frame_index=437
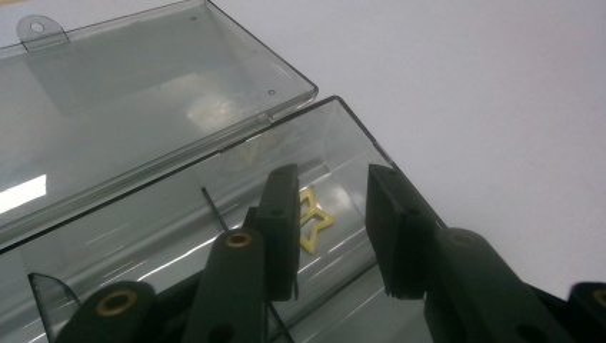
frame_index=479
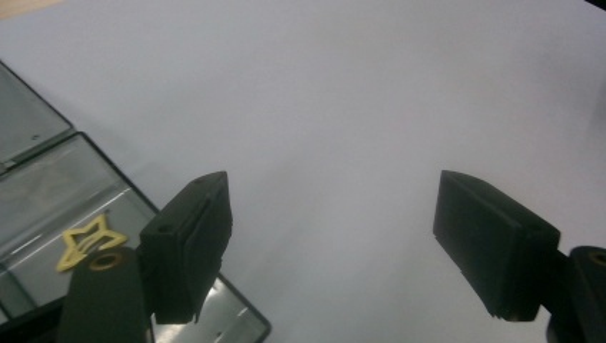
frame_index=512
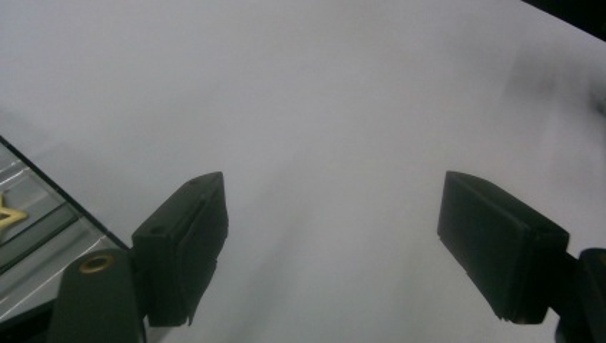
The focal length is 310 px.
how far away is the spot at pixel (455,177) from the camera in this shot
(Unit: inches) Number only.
3.5

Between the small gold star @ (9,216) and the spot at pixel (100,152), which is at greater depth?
spot at pixel (100,152)

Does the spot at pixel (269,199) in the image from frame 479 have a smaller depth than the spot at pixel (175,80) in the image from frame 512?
yes

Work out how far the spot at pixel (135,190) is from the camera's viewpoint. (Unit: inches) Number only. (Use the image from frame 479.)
6.8

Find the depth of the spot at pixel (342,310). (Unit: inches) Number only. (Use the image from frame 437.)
5.1

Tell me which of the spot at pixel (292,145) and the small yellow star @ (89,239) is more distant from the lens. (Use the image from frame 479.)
spot at pixel (292,145)

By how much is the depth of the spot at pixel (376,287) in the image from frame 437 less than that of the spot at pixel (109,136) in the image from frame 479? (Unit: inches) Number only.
2.1

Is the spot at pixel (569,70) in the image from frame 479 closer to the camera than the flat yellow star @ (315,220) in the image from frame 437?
no

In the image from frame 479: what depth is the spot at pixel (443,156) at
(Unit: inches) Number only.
9.0

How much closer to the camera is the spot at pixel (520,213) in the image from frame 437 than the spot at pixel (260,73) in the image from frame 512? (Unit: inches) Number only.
3.4

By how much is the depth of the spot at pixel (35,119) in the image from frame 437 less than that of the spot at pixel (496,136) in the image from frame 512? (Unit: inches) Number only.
4.7

